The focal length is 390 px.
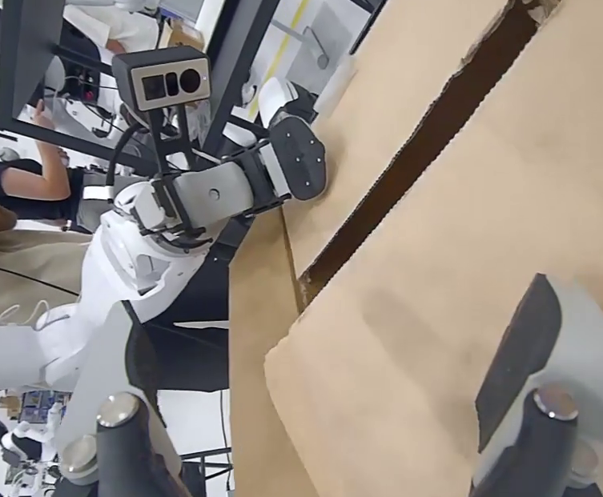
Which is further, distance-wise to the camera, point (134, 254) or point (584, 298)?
point (134, 254)

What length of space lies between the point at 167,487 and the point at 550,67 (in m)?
0.179

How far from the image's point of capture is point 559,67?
136 millimetres

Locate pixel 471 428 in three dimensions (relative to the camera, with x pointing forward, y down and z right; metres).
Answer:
(0.139, 0.071, 0.064)

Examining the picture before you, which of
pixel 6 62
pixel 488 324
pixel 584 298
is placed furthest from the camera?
pixel 6 62

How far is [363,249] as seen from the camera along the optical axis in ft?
0.712

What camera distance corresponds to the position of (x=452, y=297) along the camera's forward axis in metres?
0.158

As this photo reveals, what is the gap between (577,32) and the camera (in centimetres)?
13.2

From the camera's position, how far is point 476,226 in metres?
0.155

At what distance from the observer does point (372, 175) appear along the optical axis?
0.243 m

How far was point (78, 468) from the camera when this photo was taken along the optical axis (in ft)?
0.250

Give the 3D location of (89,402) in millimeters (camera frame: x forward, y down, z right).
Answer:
(88, 35, -47)

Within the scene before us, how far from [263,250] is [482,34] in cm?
25.2

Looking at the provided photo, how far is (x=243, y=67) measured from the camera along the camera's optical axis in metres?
0.674

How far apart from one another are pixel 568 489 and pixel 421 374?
0.318 feet

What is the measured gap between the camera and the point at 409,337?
0.175 m

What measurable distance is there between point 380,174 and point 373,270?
0.065 meters

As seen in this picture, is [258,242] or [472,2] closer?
[472,2]

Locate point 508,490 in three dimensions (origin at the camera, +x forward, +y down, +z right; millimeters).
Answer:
(57, 40, 33)

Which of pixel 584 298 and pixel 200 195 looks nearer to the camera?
pixel 584 298

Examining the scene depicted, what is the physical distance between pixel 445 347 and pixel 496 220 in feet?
0.187

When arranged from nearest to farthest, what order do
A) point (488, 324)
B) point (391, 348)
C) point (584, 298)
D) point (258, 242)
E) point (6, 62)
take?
point (584, 298) → point (488, 324) → point (391, 348) → point (258, 242) → point (6, 62)
